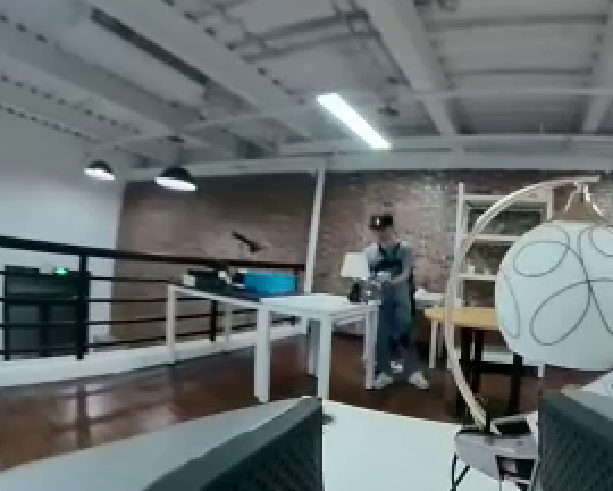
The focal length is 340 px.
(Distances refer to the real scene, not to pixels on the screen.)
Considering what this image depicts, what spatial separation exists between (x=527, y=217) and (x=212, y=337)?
3.921 m

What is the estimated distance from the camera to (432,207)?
13.867 feet

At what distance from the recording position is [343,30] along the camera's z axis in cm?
267.2

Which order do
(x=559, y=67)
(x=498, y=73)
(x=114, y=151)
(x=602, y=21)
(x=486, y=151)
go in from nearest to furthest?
(x=602, y=21), (x=559, y=67), (x=498, y=73), (x=486, y=151), (x=114, y=151)

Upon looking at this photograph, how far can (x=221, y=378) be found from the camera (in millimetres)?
3040

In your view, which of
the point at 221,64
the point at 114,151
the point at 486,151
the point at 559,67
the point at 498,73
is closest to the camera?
the point at 559,67

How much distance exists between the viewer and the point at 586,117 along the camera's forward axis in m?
2.509

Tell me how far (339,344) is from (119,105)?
13.431 feet

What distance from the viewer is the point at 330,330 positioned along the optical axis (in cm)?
228.5

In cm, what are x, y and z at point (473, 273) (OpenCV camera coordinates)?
(176.9, 33.2, 339.8)

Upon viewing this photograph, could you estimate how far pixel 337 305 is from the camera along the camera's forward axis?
101.49 inches

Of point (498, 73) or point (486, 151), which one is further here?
point (486, 151)

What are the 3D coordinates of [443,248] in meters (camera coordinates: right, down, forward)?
(1.707, 0.056, 4.097)

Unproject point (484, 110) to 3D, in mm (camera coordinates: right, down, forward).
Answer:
(2005, -1619, 3454)

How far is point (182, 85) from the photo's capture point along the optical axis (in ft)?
11.498

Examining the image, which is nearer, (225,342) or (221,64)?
(221,64)

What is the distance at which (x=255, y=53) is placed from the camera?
328.6cm

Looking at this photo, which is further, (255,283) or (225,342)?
(225,342)

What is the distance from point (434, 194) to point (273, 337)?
111.03 inches

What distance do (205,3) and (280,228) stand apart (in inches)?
133.78

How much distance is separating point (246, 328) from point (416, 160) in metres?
3.219

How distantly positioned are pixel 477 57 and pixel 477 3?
0.713 metres

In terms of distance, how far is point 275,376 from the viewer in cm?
318.3
